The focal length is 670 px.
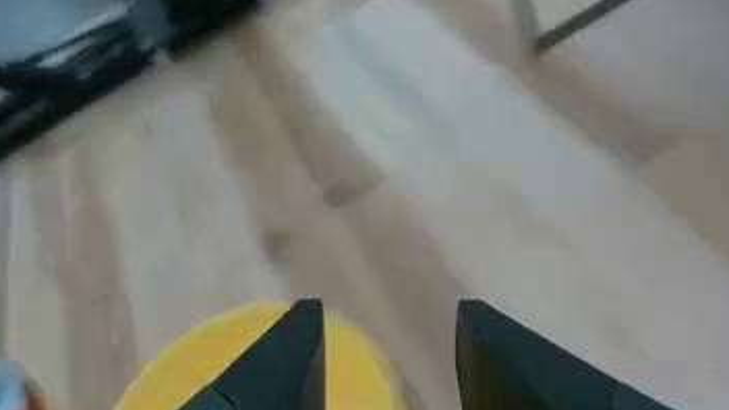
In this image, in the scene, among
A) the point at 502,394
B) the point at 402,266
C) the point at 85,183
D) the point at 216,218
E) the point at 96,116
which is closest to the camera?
the point at 502,394

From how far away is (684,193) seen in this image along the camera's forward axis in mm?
309

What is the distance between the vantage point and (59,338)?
0.400m

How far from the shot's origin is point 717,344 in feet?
0.855

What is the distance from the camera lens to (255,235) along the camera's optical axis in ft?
1.296

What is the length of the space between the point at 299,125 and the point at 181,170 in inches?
3.60

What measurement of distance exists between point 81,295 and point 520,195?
0.276m

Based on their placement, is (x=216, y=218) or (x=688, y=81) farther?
(x=216, y=218)

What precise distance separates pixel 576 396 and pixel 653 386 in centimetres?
21.0

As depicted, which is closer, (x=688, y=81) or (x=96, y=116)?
(x=688, y=81)

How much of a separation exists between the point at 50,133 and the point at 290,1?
24.2 cm

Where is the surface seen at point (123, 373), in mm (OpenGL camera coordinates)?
(-133, -93, -363)

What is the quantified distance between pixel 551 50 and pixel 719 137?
0.380 ft

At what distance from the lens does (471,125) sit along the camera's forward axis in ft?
1.276

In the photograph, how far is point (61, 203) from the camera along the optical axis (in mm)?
499

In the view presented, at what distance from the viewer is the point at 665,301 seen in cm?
28.0

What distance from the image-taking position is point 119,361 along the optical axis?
370 millimetres

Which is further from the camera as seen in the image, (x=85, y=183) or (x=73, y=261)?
(x=85, y=183)

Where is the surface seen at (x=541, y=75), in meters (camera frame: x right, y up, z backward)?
(0.101, 0.074, -0.394)

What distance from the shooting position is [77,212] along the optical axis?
485mm

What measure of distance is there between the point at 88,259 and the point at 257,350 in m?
0.395

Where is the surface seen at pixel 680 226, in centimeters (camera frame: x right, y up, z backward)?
(13.6, -0.9, -29.9)

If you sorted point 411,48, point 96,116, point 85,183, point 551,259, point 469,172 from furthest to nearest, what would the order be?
point 96,116 → point 85,183 → point 411,48 → point 469,172 → point 551,259
